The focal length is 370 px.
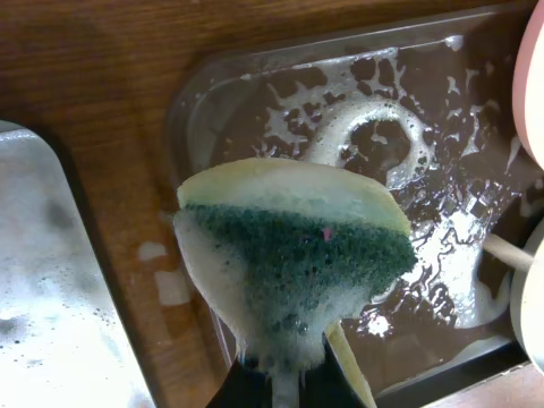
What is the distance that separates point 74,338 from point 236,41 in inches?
7.98

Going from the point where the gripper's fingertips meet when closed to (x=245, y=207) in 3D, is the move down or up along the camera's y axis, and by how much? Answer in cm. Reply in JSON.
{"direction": "up", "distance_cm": 3.3}

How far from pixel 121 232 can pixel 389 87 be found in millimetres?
190

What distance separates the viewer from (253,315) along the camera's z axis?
76mm

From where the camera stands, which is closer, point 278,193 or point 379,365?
point 278,193

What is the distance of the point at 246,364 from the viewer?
0.068 metres

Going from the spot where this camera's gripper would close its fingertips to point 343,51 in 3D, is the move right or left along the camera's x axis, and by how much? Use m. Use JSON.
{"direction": "right", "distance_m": 0.040}

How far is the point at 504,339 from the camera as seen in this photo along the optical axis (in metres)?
0.328

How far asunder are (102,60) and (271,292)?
6.98 inches

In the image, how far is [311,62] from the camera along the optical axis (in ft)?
0.720

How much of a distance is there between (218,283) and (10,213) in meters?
0.178

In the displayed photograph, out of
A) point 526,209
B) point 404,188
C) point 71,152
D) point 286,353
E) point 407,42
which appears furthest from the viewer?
point 526,209

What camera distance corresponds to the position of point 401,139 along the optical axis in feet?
0.813

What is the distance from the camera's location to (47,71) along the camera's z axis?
0.632ft

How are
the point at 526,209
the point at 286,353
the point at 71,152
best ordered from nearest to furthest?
the point at 286,353
the point at 71,152
the point at 526,209

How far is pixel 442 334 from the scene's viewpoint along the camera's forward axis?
30.7 cm

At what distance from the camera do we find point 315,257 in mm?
76

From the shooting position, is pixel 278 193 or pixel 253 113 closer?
pixel 278 193

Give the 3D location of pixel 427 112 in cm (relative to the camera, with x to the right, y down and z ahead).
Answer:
(10.7, -6.3, 24.7)

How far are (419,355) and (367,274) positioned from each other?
0.902 ft

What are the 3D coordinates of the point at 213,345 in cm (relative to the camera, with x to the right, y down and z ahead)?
(-4.1, 9.9, 25.9)

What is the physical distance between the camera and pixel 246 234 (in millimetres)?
76

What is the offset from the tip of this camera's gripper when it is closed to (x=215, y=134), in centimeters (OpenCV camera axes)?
(-3.6, -7.5, 12.3)

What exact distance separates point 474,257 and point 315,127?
0.580 ft

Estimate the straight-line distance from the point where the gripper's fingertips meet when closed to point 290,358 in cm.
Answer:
2.4

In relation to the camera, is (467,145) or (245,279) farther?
(467,145)

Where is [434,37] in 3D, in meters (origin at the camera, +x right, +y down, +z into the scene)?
(0.106, -0.108, 0.233)
